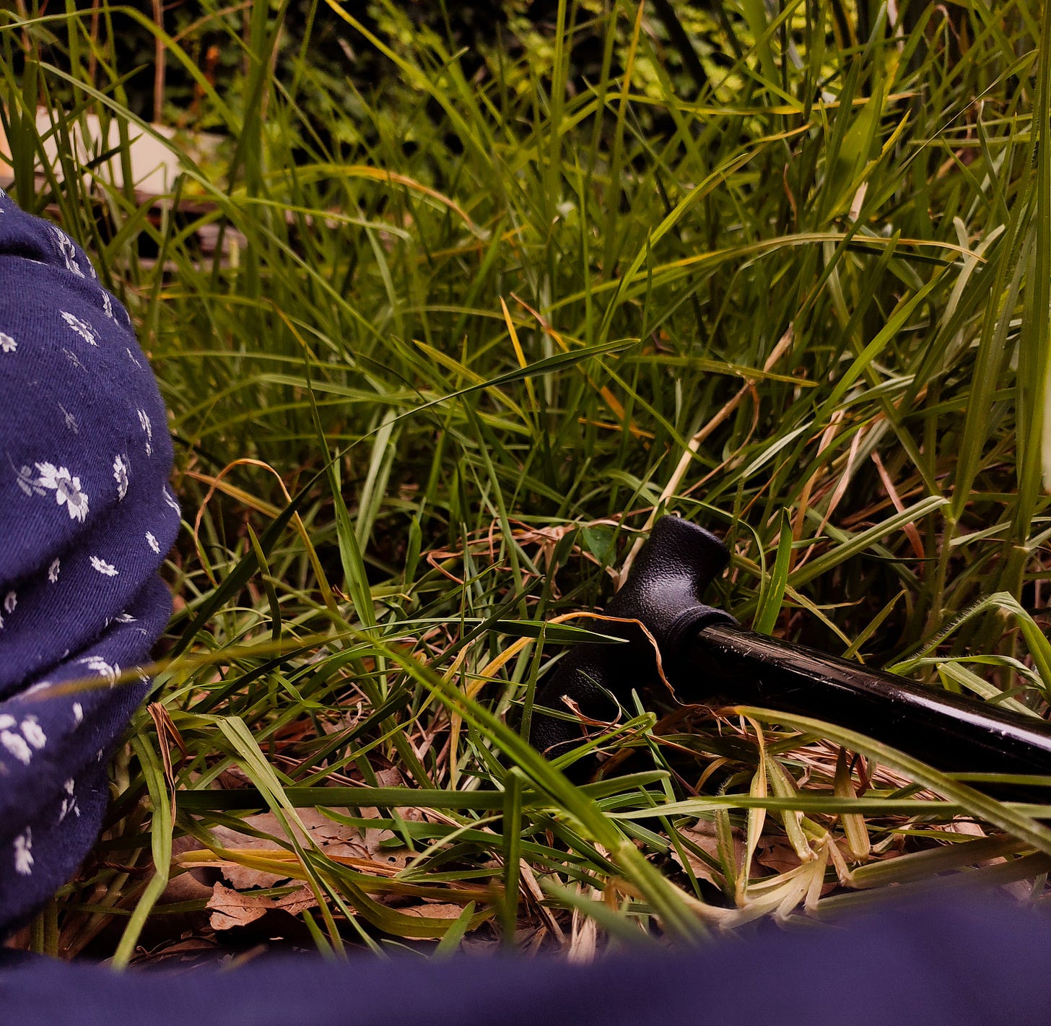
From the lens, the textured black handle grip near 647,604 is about 436 mm away.
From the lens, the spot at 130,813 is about 381 mm away.
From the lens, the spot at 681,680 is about 436 mm away.
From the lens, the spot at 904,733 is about 359 mm away.
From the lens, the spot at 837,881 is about 364 mm away.
